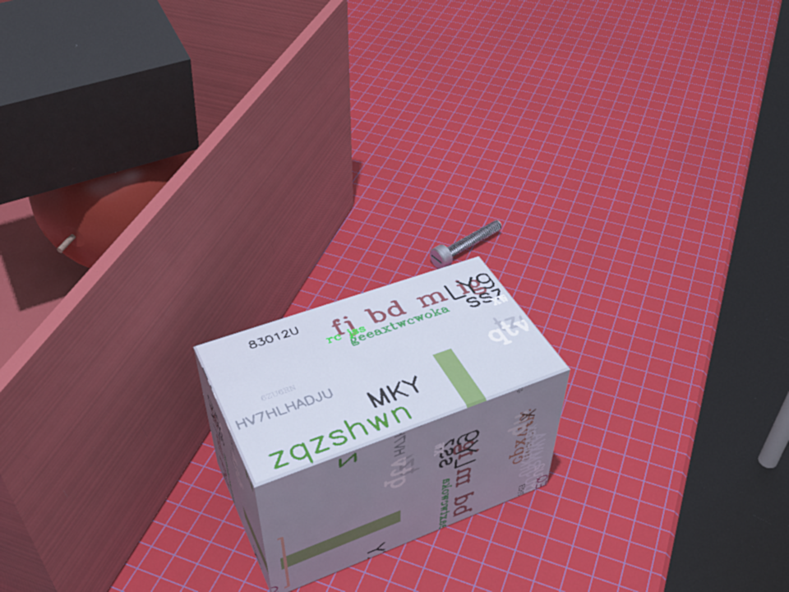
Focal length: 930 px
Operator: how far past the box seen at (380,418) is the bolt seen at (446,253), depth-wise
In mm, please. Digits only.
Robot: 153
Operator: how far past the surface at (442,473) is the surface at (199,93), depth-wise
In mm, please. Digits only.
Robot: 148
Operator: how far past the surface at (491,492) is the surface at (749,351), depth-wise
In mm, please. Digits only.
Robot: 1257
